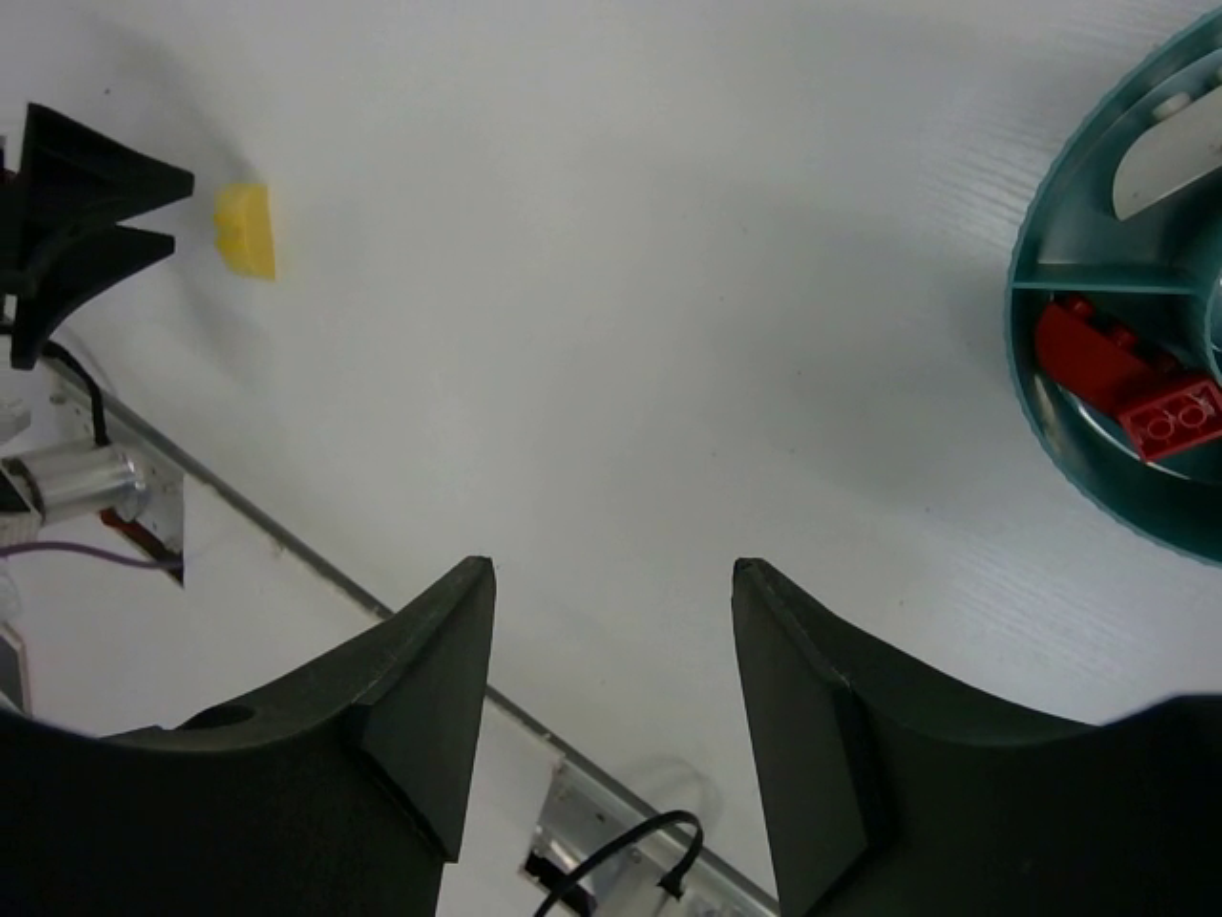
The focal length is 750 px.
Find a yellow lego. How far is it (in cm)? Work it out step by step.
Location: (245, 230)
Opposite edges: (240, 185), (247, 276)
Apparent size = sqrt((247 - 240)^2 + (276 - 185)^2) = 91 px
Physical size ≈ 5.8 cm
Distance from the camera = focal length * physical size / apparent size = 750 * 5.8 / 91 = 47.8 cm
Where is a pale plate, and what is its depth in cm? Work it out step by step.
Location: (1165, 161)
Opposite edges: (1154, 124), (1188, 186)
Apparent size = sqrt((1188 - 1154)^2 + (186 - 124)^2) = 71 px
Physical size ≈ 2.0 cm
Distance from the camera = focal length * physical size / apparent size = 750 * 2.0 / 71 = 21.1 cm
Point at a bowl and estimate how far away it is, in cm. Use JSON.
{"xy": [1041, 365], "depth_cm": 24.0}
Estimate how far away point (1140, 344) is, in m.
0.227
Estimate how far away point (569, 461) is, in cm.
42.8
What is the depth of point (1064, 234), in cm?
24.7
